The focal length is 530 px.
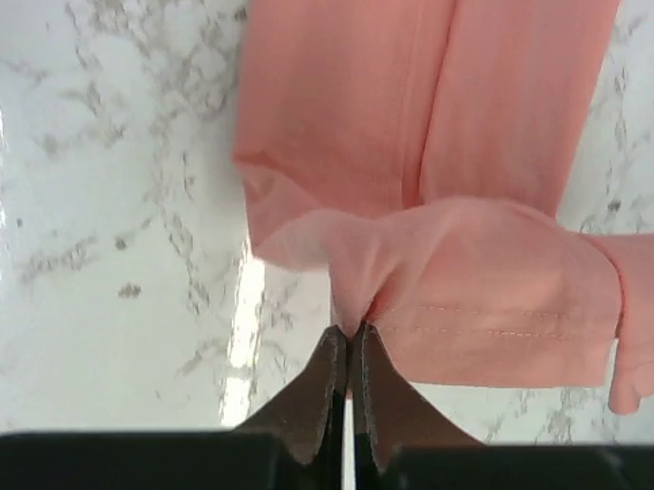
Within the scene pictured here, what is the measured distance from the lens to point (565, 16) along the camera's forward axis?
33.1cm

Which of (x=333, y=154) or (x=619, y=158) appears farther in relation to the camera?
(x=619, y=158)

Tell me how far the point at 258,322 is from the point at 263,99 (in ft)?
0.40

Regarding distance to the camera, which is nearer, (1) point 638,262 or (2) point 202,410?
(1) point 638,262

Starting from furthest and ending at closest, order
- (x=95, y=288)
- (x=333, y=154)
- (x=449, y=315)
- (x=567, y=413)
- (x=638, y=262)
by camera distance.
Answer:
(x=567, y=413) → (x=333, y=154) → (x=95, y=288) → (x=638, y=262) → (x=449, y=315)

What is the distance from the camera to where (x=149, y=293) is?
11.13 inches

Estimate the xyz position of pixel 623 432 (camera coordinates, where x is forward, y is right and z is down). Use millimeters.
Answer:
(452, 266, 168)

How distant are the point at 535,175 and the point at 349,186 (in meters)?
0.13

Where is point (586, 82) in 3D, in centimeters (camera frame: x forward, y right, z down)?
(34.6, 17.2, -10.8)

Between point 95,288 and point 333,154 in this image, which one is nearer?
point 95,288

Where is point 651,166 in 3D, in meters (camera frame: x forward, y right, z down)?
(0.393, 0.248, -0.060)

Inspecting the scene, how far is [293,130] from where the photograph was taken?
0.29 m

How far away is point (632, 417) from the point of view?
0.45 meters

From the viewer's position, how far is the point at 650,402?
1.495ft

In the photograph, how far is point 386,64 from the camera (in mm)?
297

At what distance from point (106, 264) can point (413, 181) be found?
0.17m

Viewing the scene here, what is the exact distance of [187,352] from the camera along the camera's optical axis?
297 millimetres

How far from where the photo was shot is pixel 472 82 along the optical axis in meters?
0.32

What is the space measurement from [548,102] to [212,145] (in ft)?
0.70

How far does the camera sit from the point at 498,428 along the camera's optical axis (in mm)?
394

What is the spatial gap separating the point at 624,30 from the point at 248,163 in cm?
27.4

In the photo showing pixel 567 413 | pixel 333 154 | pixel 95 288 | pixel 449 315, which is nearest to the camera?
pixel 449 315
